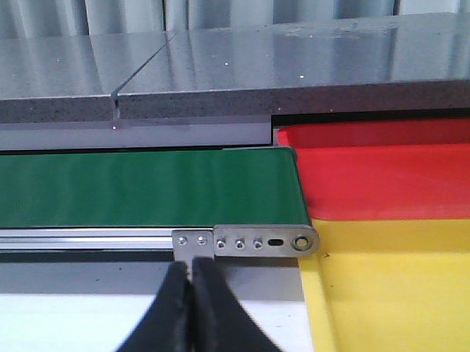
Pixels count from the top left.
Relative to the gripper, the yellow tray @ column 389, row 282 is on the right.
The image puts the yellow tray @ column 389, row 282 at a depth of 36.5 centimetres.
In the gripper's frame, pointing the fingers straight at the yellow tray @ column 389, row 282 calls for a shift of 16.3 centimetres right and 14.1 centimetres down.
